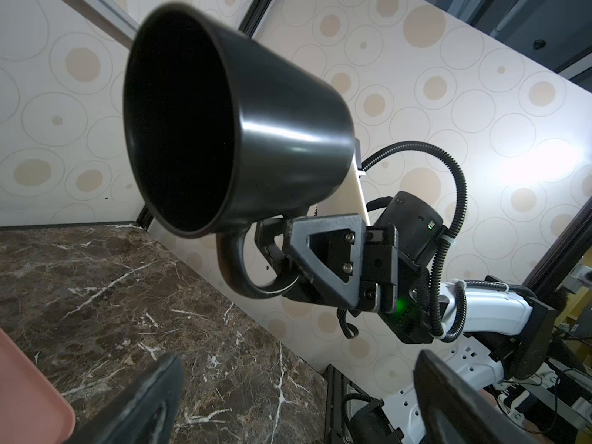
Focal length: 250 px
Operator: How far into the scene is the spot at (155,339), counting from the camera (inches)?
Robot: About 18.0 in.
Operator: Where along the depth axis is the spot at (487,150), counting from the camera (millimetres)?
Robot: About 644 mm.
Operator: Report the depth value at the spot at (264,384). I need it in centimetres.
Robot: About 52.4 cm.
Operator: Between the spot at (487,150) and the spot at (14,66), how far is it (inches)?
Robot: About 38.4 in.
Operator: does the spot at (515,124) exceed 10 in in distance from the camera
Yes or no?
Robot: Yes.
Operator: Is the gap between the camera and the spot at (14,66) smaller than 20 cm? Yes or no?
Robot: No.
